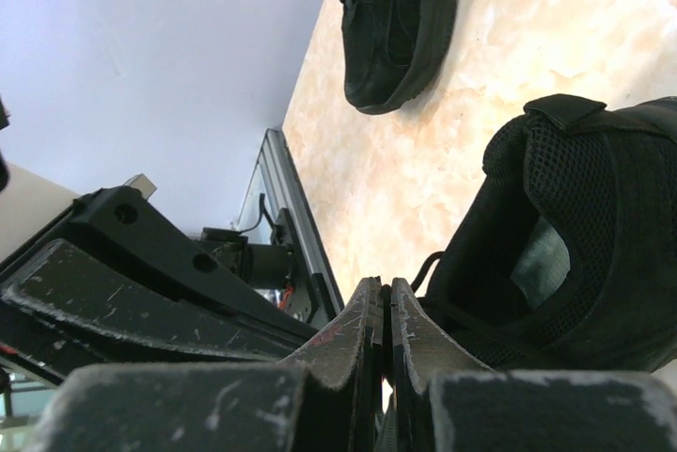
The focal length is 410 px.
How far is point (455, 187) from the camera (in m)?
0.319
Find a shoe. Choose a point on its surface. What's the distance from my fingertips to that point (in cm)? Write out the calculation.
Where the fingertips would meet: pixel (386, 285), depth ≈ 14.9 cm
Shoe: pixel (396, 30), depth ≈ 32.1 cm
Ahead = object depth - fingertip depth = 32.1 - 14.9 = 17.2 cm
Right of the fingertips ≈ 0.3 cm
Down from the fingertips ≈ -17.8 cm
Distance = √(ahead² + right² + down²) = √(17.2² + 0.3² + (-17.8)²) = 24.8 cm
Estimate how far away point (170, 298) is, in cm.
15.5
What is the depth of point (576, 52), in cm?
23.9
